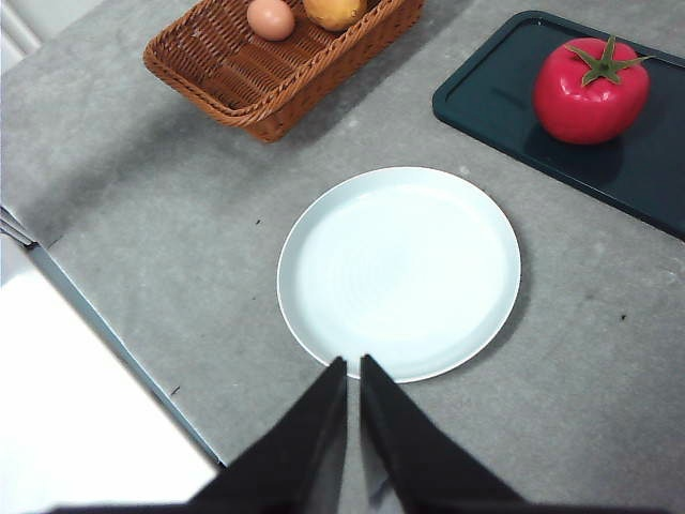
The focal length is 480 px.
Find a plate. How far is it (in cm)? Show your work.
Position in the image: (400, 262)
Endpoints: (277, 274), (519, 274)
Apparent size = 519 − 277 = 242 px
Real size ≈ 18.4 cm
Distance = focal length × real size ÷ apparent size = 480 × 18.4 ÷ 242 = 36.5 cm
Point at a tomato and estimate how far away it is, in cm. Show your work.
Position in the image: (591, 90)
Endpoints: (589, 37), (593, 142)
Apparent size = √((593 − 589)² + (142 − 37)²) = 105 px
Real size ≈ 7.9 cm
Distance = focal length × real size ÷ apparent size = 480 × 7.9 ÷ 105 = 36.1 cm
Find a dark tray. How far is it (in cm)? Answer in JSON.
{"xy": [634, 171], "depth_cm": 37.8}
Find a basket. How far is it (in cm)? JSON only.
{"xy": [255, 85], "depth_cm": 52.0}
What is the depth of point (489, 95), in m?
0.449
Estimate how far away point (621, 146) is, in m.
0.392
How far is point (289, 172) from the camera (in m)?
0.461
